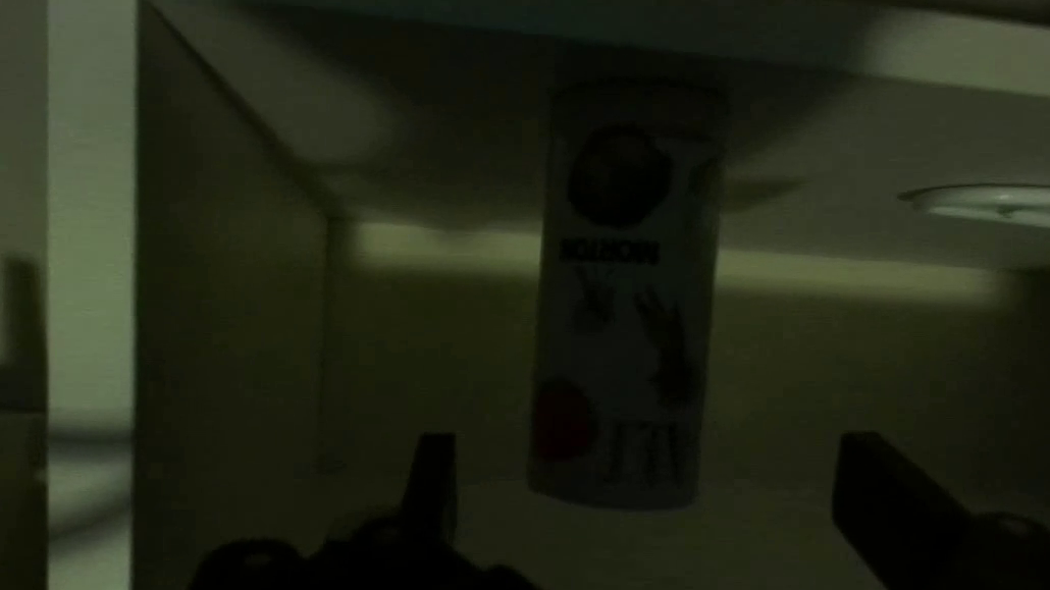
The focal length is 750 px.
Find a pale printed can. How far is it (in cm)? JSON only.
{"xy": [623, 337], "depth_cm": 15.9}
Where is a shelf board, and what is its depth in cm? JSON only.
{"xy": [1005, 67], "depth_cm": 14.2}
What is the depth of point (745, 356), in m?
0.54
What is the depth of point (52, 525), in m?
0.12
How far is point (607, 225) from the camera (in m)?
0.16
